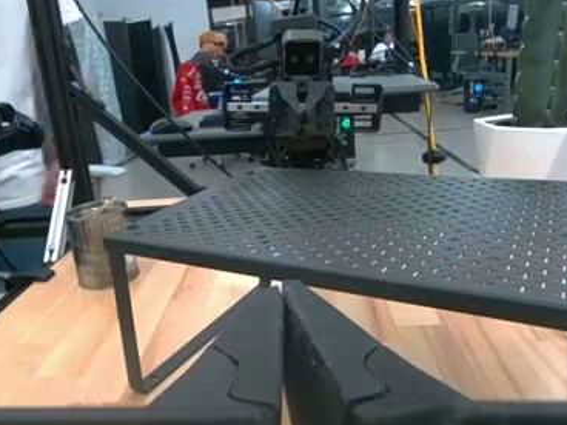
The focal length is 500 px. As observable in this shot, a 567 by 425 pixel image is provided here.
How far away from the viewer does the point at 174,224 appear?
14.38 inches

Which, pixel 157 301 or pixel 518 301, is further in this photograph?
pixel 157 301

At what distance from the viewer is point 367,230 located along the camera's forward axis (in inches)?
12.95

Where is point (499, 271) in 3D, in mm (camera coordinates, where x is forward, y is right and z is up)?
(260, 107, -30)

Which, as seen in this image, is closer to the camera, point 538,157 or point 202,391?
point 202,391

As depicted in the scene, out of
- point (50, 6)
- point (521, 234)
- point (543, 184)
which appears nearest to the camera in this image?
point (521, 234)

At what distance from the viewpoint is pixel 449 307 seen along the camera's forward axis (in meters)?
0.25

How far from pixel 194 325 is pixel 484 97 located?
175.26 inches

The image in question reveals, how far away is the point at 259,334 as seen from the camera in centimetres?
7.7

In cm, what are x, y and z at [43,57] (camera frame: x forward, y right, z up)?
(69.3, -34.6, 22.4)

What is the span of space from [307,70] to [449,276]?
388mm

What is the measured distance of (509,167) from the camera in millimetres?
616

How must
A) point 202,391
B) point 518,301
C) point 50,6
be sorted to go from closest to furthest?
point 202,391 < point 518,301 < point 50,6

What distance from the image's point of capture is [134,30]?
174.07 inches

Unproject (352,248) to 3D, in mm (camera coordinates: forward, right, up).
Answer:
(302, 40, -22)

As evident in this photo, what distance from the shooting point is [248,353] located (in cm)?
7.1

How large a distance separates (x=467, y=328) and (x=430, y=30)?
452.8cm

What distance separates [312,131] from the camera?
1.769 ft

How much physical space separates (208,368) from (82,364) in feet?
1.40

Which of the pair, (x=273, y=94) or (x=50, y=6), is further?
(x=50, y=6)

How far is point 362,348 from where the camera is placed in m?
0.07

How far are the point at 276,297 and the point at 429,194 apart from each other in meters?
0.32
